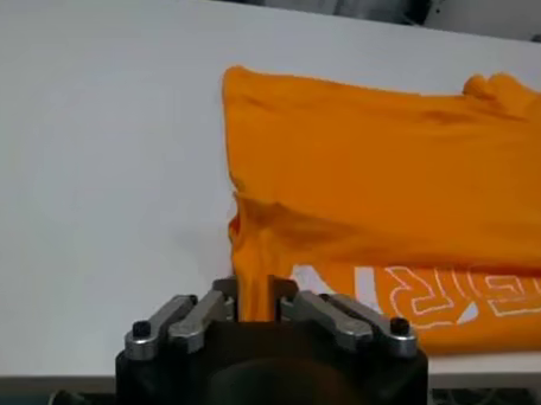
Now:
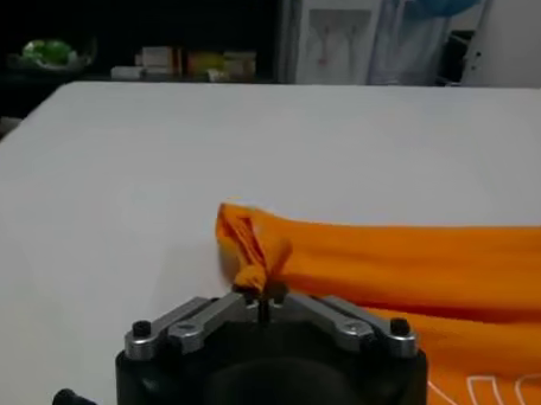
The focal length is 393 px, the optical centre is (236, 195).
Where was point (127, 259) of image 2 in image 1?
[92, 145]
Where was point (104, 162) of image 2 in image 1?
[69, 61]
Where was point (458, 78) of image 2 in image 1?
[422, 20]
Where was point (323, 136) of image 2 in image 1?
[275, 57]
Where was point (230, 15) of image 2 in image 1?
out of view
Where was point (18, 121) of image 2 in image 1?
out of view
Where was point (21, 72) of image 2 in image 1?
out of view
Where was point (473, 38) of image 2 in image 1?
out of view
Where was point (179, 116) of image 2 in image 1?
[143, 25]
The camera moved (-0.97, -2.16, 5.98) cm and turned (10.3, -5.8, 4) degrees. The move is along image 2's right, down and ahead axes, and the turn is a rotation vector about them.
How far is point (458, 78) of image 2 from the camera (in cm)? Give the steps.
Match in image 1: (422, 20)
Lens distortion: small
Without the rotation = (422, 20) rotated by (-10.3, 5.8, -4) degrees = (449, 79)
Shift in x = 449 - 458 = -9 px, too small to triangulate
Depth ≈ 167.2 cm
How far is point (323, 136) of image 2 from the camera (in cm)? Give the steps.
Match in image 1: (275, 57)
Lens distortion: small
Without the rotation = (275, 57) rotated by (-10.3, 5.8, -4) degrees = (306, 127)
Shift in x = 306 - 323 = -17 px
Pixels from centre = 306 - 236 = 70 px
Depth = (focal length * move right - pixels from centre * move ahead) / shift = (393 * (-0.97) - 70 * 5.98) / (-17) = (-381.21 - 418.6) / (-17) = -799.81 / (-17) = 47.0 cm
